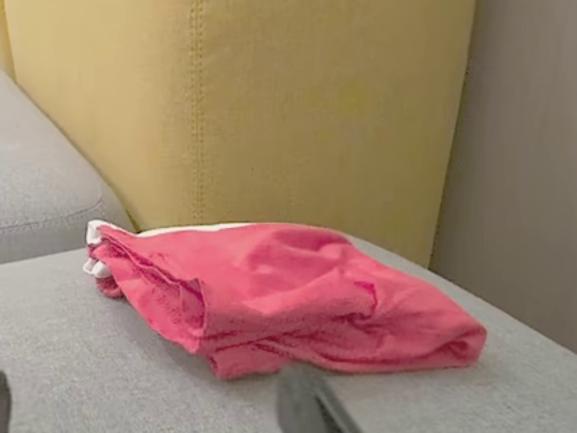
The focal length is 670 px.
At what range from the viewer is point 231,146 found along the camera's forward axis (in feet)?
2.074

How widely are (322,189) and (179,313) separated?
1.247 feet

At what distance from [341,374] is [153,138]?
1.345 feet

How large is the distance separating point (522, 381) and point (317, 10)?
38.5 cm

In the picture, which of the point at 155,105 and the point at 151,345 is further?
the point at 155,105

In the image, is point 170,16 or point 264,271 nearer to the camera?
point 264,271

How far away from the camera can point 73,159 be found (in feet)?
2.534

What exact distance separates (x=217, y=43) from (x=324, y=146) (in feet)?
0.463

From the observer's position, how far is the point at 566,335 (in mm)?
694

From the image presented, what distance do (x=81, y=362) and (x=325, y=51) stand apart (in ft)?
1.331

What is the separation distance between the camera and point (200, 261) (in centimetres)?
34.9

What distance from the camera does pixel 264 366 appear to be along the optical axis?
311 mm

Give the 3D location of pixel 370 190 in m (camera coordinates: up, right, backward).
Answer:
(0.023, 0.078, -0.715)

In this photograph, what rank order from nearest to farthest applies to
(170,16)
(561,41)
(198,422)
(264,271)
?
(198,422)
(264,271)
(170,16)
(561,41)

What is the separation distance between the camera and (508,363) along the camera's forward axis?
0.358 metres

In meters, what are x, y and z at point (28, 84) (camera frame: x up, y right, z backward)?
(0.269, -0.512, -1.311)

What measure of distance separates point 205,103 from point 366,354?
0.352m

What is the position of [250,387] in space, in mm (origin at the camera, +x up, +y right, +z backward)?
(-79, -17, -307)

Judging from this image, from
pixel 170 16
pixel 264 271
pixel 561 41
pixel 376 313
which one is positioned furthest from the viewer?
pixel 561 41

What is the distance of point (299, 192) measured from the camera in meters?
0.671

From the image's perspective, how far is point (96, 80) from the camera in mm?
817

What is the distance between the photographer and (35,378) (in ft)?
0.972
